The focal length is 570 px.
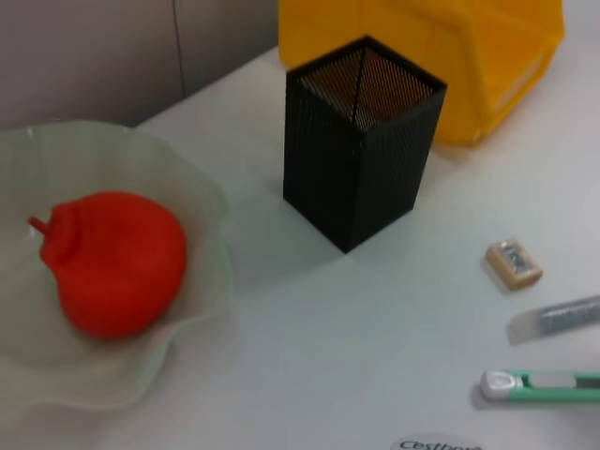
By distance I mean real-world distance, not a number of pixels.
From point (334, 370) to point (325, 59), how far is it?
0.641 feet

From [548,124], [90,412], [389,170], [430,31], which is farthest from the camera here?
[548,124]

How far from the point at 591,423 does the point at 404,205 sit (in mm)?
179

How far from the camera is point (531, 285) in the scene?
38.9 cm

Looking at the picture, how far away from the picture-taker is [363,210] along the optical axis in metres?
0.376

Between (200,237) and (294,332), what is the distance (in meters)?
0.084

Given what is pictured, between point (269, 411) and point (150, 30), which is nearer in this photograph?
point (269, 411)

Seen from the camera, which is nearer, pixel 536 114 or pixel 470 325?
pixel 470 325

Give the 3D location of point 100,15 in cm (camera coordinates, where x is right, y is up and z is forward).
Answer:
(-15.4, 16.9, 45.9)

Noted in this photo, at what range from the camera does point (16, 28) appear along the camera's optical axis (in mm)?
411

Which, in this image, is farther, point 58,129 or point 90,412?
point 58,129

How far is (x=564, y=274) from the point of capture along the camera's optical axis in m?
0.397

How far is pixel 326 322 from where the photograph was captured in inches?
14.37

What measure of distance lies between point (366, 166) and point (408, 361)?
0.122 m

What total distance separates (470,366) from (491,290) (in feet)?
0.203

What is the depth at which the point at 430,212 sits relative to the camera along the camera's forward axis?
0.430 meters

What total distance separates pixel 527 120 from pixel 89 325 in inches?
15.58

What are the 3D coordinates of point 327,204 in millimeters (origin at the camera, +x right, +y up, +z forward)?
(23, 15, 387)

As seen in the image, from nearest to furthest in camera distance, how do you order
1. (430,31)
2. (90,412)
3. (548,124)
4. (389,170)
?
(90,412) < (389,170) < (430,31) < (548,124)

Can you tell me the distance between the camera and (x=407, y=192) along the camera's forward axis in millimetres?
404

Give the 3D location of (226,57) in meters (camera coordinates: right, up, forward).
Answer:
(-0.070, 0.178, 0.599)

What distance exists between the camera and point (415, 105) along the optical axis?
335 mm

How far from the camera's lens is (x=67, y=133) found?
0.387m
